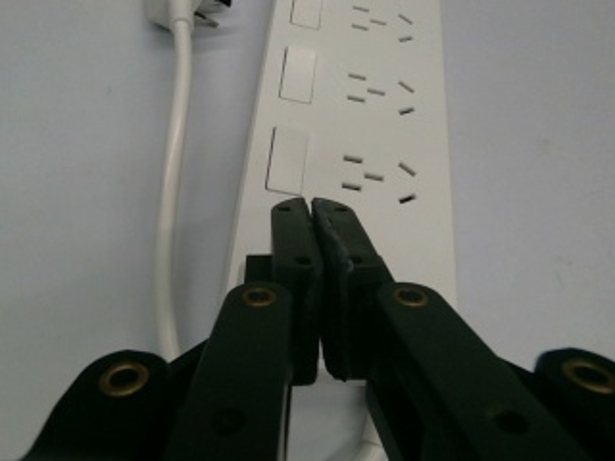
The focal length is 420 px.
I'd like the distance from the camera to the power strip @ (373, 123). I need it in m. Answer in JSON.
{"answer_m": 0.181}
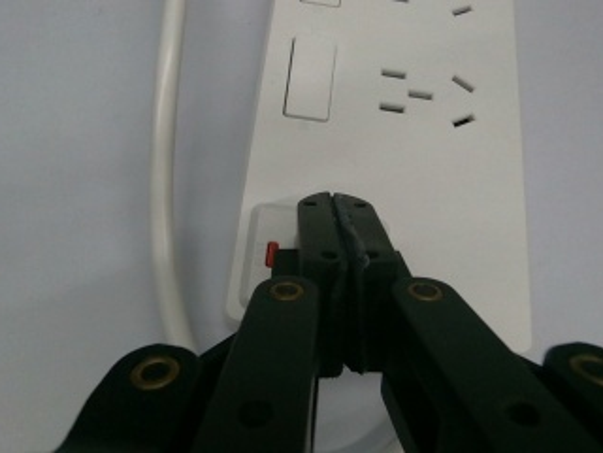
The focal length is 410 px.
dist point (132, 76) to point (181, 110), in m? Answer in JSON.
{"answer_m": 0.024}
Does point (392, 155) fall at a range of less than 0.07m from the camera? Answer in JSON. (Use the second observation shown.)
{"answer": false}
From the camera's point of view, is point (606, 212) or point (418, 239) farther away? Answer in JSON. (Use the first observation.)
{"answer": "point (606, 212)"}
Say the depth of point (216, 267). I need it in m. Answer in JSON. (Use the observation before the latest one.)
{"answer_m": 0.166}
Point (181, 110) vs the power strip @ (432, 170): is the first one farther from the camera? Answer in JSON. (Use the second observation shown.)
{"answer": true}
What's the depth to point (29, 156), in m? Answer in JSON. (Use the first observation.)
{"answer_m": 0.165}
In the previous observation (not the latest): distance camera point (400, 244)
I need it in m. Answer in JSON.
{"answer_m": 0.162}
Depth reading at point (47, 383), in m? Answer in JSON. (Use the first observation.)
{"answer_m": 0.137}
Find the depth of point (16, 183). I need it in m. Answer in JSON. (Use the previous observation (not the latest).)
{"answer_m": 0.160}
